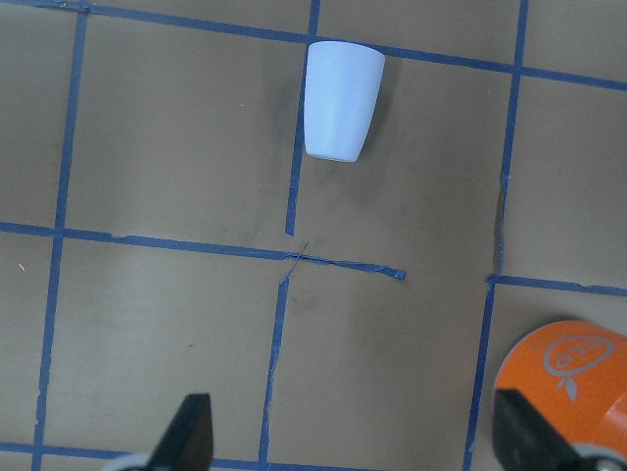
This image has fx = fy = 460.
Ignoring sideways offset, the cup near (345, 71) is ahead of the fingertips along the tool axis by 293 millimeters.
